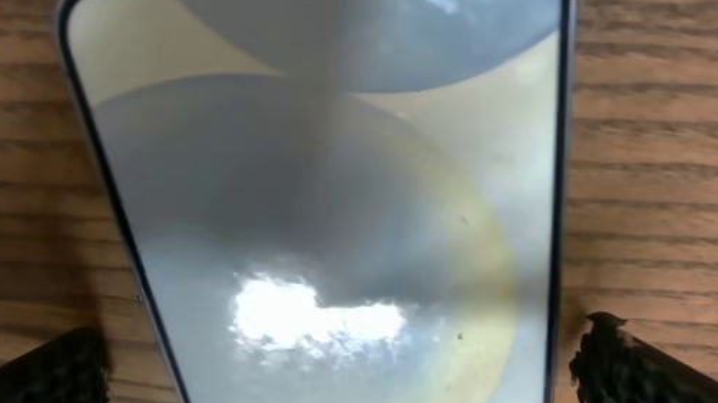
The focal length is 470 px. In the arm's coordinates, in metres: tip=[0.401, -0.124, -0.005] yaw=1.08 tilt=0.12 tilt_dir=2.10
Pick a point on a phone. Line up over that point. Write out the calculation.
Phone: at (320, 81)
Going straight down, the gripper lands at: (322, 352)
Offset right in the image ~ -0.001 m
Offset up in the image ~ 0.055 m
Image right, in the arm's axes = (cos(yaw), sin(yaw)) = (cos(1.08), sin(1.08)) = (0.471, 0.882)
Image up, in the arm's axes = (-sin(yaw), cos(yaw)) = (-0.882, 0.471)
Move = offset right * image right + offset up * image up = -0.001 * (0.471, 0.882) + 0.055 * (-0.882, 0.471) = (-0.049, 0.025) m
Goal = tip + move = (0.401, -0.124) + (-0.049, 0.025) = (0.352, -0.099) m
Length of the move = sqrt((-0.049)**2 + 0.025**2) = 0.055 m
Lined up to begin with (within 0.02 m)? 0.055 >= 0.02, so no
